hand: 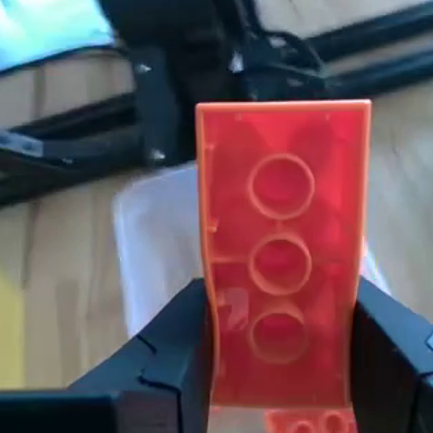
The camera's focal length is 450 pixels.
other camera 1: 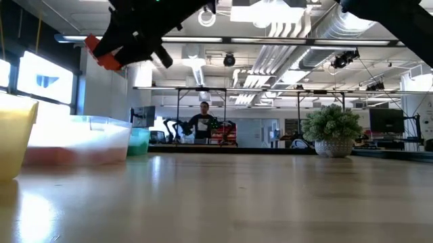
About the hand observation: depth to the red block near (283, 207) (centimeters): 8.4
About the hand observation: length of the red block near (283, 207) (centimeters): 6.0
